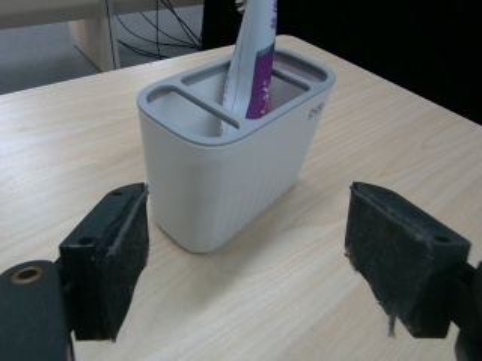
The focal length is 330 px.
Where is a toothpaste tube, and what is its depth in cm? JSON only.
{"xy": [246, 94], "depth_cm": 25.0}
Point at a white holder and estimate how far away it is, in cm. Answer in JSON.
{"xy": [219, 176], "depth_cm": 19.5}
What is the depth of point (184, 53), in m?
1.996
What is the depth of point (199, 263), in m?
0.252
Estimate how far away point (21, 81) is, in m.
1.627
